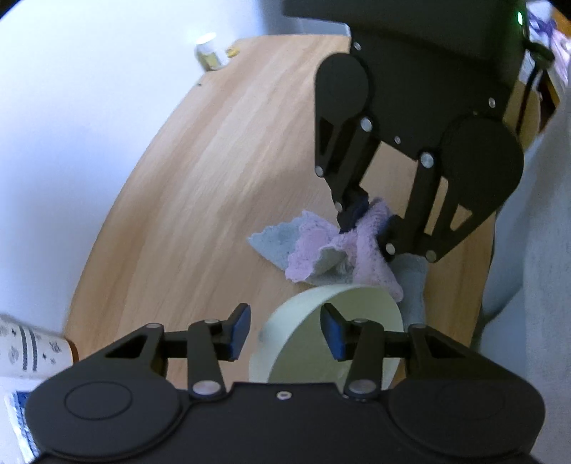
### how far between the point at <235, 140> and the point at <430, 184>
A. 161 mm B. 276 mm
B

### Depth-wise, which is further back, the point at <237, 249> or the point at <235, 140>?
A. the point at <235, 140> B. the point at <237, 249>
A

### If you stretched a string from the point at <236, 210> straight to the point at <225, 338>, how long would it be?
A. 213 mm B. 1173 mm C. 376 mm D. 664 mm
A

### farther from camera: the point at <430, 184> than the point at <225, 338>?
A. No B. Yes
B

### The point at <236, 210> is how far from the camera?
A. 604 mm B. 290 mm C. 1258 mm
B

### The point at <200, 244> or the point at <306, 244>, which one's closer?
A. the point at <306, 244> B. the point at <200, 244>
A

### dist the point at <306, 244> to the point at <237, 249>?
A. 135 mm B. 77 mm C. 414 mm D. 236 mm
B

